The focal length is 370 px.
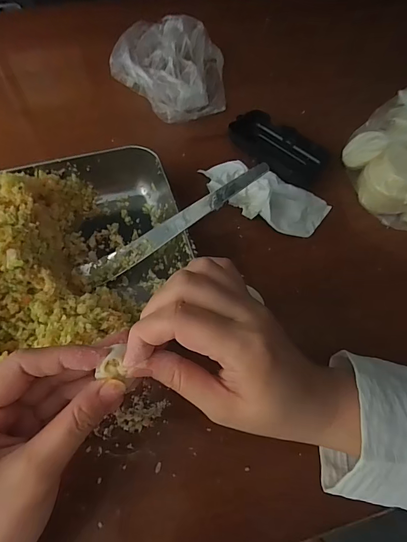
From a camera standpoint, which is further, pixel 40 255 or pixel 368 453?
pixel 40 255

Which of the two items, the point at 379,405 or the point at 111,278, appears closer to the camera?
the point at 379,405

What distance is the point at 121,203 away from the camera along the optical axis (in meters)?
0.38

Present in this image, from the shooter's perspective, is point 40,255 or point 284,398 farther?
point 40,255

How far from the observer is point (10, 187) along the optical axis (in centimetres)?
28.7

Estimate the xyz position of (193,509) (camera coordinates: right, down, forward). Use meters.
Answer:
(-0.007, 0.162, 0.248)

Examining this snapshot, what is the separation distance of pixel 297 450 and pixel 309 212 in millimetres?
217

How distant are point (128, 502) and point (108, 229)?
230 millimetres

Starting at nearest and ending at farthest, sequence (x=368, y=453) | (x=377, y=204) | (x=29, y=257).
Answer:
1. (x=368, y=453)
2. (x=29, y=257)
3. (x=377, y=204)

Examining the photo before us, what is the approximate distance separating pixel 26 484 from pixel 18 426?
0.04 metres

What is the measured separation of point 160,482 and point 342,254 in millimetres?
252

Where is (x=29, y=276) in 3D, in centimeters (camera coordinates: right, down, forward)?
(-13.2, 0.4, 27.8)

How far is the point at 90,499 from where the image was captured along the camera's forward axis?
24.9 cm

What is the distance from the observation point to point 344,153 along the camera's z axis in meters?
0.41

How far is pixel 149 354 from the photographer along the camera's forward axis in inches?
8.04

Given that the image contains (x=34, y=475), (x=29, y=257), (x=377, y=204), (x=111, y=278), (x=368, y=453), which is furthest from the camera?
(x=377, y=204)

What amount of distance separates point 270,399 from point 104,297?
0.16 metres

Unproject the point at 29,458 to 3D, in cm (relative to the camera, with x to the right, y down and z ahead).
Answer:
(-8.8, 9.5, 18.5)

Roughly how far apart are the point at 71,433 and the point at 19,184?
198 mm

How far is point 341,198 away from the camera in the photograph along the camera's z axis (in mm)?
387

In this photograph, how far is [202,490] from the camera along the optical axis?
253 mm

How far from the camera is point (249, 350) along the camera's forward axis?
0.19 m

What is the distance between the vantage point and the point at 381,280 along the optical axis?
34.1 cm
